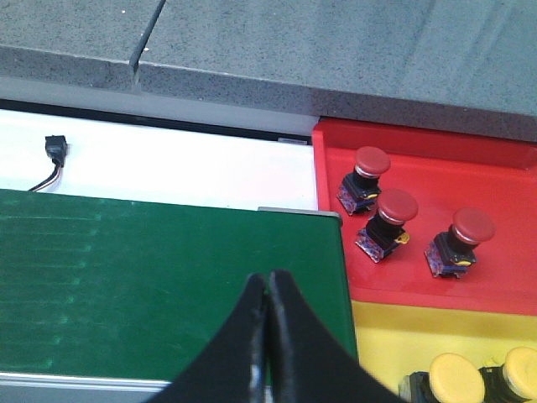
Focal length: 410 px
### Move the jaws to point at the yellow tray @ 399,337: how far each way? Report lengths in centimeters. Answer in a sentence.
The gripper is lined up with the yellow tray @ 399,337 once it moves 11.7 centimeters right and 18.7 centimeters down.

### Is the yellow button @ 456,381 beyond where the jaws end up after a 19 centimeters advance along their pointing direction? Write 1 for yes and 0 for no.
0

### Up-down offset from the TCP line to the yellow button @ 456,381, per the wrist camera? Report lengths in centimeters. Answer in a sentence.
In the eye-in-hand camera, the up/down gap between the gripper's aim and the yellow button @ 456,381 is 14.9 centimeters down.

### Teleop check — nudging the hand 30 centimeters forward, would it still be short of the yellow tray @ 399,337? Write 1 for yes and 0 for no.
0

